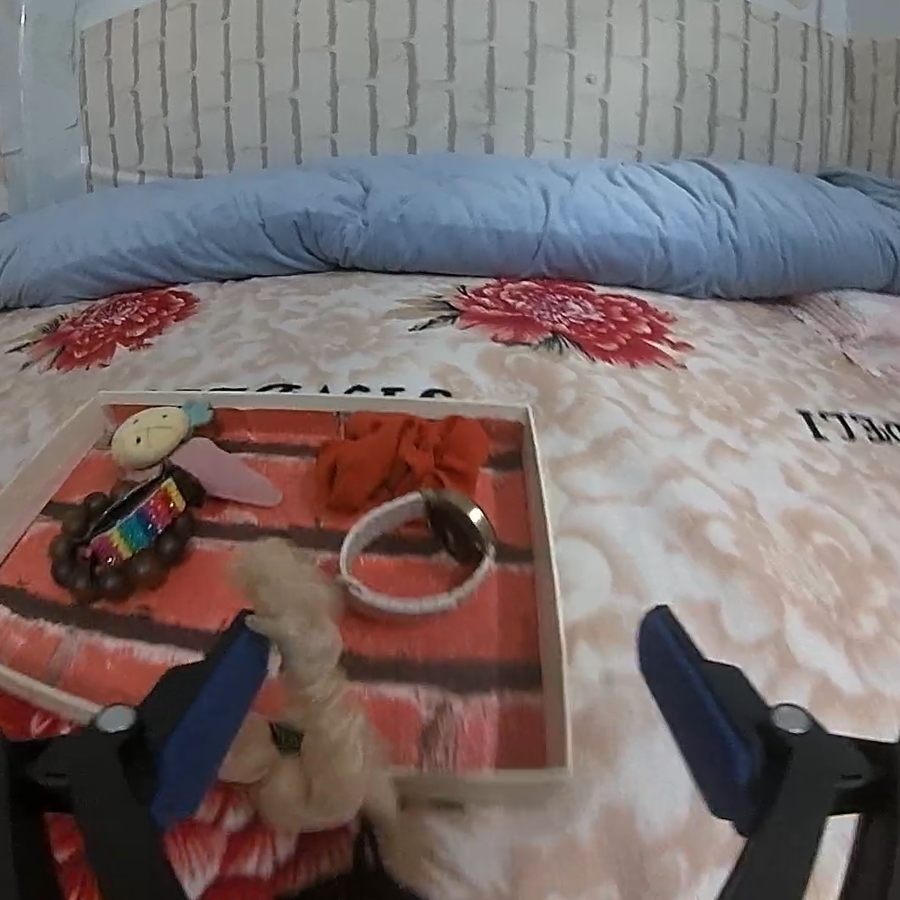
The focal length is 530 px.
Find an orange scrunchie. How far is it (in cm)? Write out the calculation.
Pixel: (385, 457)
Edges: (315, 468), (489, 442)
Apparent size = sqrt((489 - 315)^2 + (468 - 442)^2) = 176 px
Physical size: about 10.0 cm
Depth = focal length * physical size / apparent size = 530 * 10.0 / 176 = 30.1 cm
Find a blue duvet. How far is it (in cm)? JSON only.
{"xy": [683, 226], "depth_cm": 61.1}
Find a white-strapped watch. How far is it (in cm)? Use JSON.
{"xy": [460, 523], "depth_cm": 24.4}
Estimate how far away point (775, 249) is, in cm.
58.4
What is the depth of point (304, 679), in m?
0.12
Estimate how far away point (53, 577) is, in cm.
22.1
